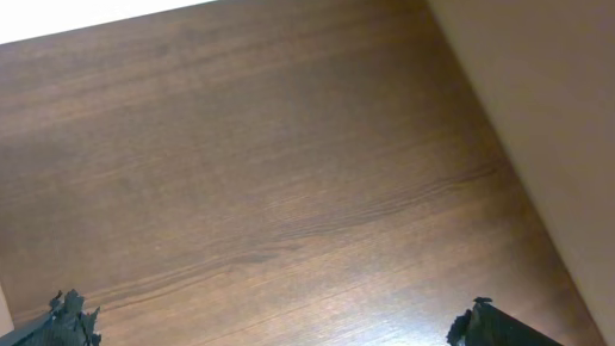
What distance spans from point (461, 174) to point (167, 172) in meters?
0.444

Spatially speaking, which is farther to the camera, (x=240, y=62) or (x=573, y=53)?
(x=240, y=62)

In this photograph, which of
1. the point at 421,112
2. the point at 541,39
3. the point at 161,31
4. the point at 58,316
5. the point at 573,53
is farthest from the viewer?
the point at 421,112

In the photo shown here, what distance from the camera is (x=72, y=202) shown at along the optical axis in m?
0.486

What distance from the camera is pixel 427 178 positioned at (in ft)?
1.988

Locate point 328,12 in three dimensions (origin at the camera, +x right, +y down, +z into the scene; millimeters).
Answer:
(35, -275, 672)

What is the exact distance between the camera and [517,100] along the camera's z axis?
1.996ft

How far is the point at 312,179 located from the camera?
22.30 inches

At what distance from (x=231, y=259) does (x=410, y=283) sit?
0.820 feet

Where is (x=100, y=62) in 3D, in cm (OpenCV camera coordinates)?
(-31.0, -16.5, 55.7)

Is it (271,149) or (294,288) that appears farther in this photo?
(271,149)

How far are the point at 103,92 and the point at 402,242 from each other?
1.590 feet

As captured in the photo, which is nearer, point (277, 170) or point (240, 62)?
point (277, 170)

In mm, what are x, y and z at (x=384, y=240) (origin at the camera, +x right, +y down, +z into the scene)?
(108, 96, 559)

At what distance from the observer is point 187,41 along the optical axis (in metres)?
0.598

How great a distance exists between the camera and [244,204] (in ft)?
1.751

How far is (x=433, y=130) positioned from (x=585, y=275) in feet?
0.980

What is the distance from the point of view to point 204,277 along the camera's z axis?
491mm

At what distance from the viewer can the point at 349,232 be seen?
552 mm

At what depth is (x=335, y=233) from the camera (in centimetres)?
54.7

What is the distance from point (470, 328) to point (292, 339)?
1.432 ft

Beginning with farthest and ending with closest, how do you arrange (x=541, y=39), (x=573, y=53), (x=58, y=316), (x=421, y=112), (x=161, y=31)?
(x=421, y=112) > (x=161, y=31) > (x=541, y=39) > (x=573, y=53) > (x=58, y=316)

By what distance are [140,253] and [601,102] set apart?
603 mm
